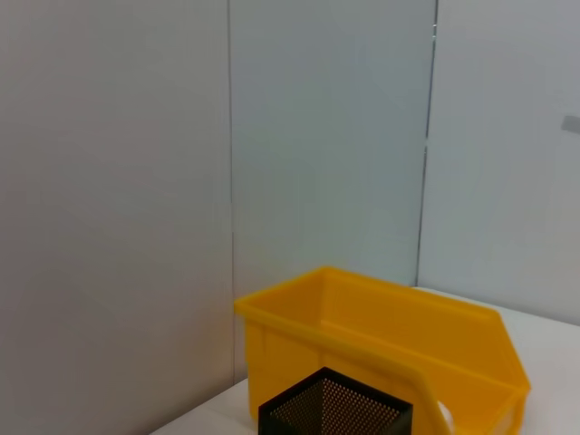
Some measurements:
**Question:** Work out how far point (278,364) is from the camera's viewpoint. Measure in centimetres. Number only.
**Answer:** 47.2

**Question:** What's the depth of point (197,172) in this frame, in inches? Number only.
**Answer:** 20.2

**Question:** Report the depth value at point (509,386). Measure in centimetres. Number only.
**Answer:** 47.2

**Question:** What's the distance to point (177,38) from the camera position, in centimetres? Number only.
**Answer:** 47.2

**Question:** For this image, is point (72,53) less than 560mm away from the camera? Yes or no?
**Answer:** yes

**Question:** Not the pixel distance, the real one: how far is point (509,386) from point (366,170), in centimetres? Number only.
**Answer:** 34.2

